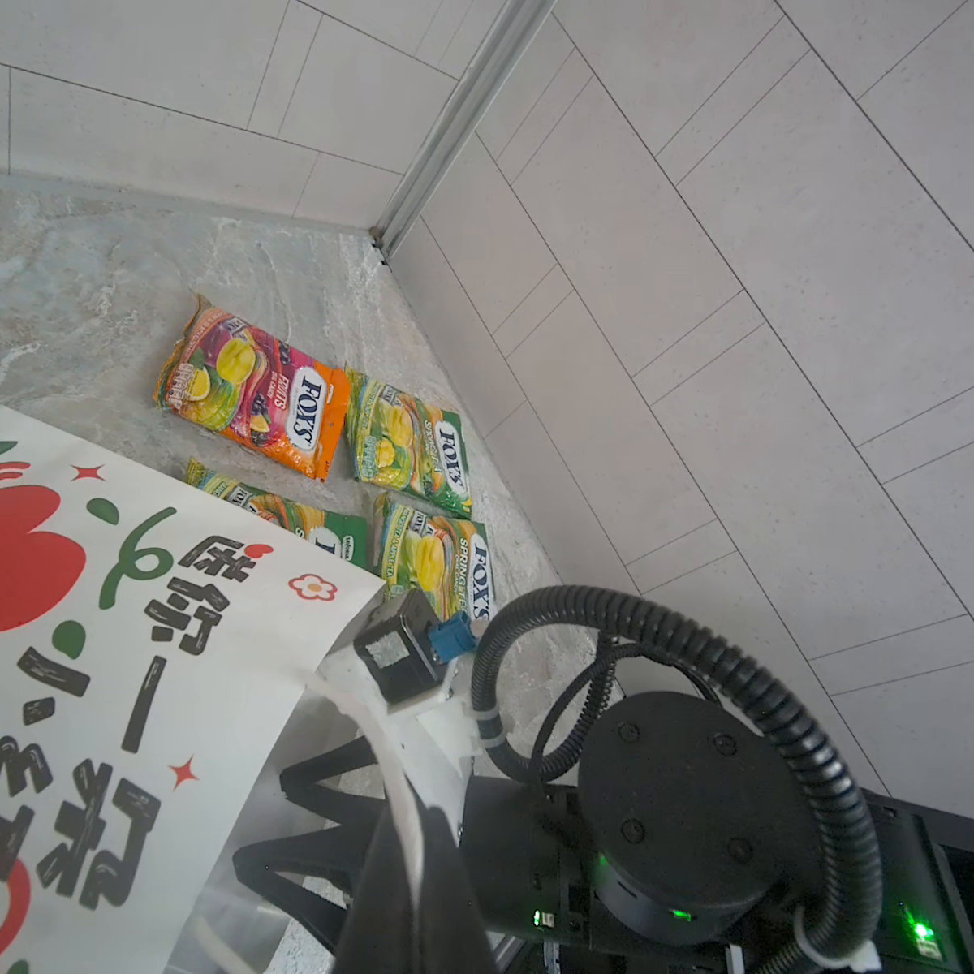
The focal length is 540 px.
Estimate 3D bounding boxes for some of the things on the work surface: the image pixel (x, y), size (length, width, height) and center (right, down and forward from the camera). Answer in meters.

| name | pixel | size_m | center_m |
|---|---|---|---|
| orange candy packet | [226, 375] | [0.172, 0.112, 0.025] | [-0.214, -0.084, 0.505] |

